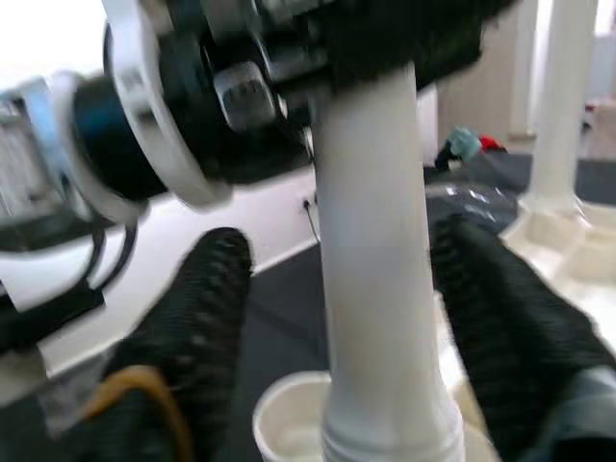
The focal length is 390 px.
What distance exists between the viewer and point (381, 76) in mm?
89

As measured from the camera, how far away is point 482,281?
7.3 centimetres

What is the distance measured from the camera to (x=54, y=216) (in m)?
0.11

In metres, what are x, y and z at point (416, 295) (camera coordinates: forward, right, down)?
(0.106, 0.029, 0.018)

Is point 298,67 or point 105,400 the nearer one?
point 105,400

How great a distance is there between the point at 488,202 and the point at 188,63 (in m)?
0.46

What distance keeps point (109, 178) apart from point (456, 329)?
4.00 inches

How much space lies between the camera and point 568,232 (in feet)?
1.13

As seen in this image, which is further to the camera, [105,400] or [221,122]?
[221,122]

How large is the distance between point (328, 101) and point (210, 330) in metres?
0.06

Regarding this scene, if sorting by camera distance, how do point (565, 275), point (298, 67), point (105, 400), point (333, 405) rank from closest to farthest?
point (105, 400) < point (298, 67) < point (333, 405) < point (565, 275)

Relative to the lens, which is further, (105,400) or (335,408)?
(335,408)

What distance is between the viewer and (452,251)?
8.6cm

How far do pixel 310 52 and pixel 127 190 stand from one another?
2.76 inches

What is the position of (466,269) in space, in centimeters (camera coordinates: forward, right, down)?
(7.9, 3.2, 0.9)

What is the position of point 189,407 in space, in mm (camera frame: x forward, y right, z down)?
(63, -20, 29)

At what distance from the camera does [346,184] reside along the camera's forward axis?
0.10m

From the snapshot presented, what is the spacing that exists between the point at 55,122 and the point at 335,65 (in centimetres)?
7.8

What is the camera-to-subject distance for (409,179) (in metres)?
0.10

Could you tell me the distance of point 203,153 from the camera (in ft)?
0.34

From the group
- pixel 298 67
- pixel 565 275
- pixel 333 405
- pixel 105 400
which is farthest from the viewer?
pixel 565 275

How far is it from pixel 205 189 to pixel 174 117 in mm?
21

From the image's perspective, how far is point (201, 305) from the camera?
6.7 cm
